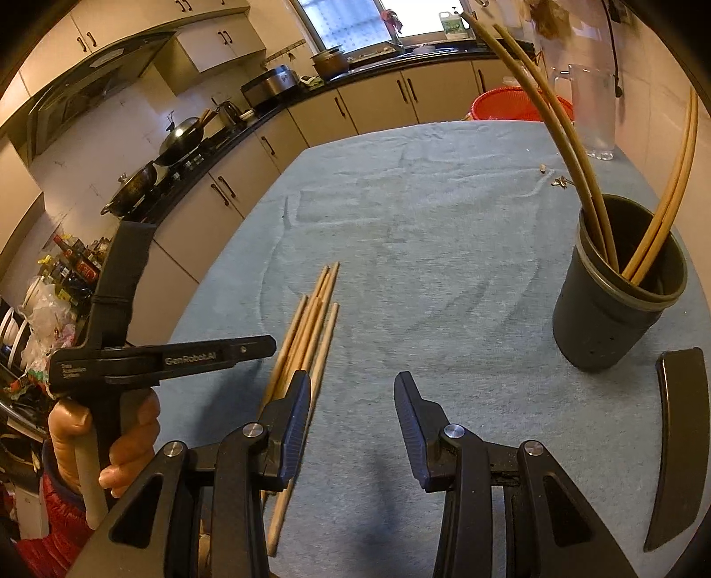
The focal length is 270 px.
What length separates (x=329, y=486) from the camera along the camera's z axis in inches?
6.67

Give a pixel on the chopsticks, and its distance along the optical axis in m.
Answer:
(311, 329), 0.256 m

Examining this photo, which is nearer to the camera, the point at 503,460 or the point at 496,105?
the point at 503,460

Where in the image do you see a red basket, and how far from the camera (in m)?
(511,105), 0.585 m

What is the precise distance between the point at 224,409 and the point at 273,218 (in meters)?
0.31

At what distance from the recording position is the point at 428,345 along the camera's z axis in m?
0.21

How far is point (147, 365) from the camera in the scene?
116 mm

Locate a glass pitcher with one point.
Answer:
(595, 112)

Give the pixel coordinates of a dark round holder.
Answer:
(618, 288)

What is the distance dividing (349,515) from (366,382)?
105 mm

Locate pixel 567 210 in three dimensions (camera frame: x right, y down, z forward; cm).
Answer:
(24.4, -10.9, 21.8)

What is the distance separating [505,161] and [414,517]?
42.4 centimetres

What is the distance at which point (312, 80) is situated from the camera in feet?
4.59

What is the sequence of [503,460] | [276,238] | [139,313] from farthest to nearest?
1. [139,313]
2. [276,238]
3. [503,460]

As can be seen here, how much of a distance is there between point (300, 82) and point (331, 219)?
6.049ft

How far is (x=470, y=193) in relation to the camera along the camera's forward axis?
0.943ft

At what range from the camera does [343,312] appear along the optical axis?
25.8cm

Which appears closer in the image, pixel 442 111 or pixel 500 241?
pixel 500 241

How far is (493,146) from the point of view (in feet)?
1.09

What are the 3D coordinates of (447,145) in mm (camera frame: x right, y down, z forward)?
(163, -270, 374)

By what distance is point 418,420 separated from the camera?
0.281 ft
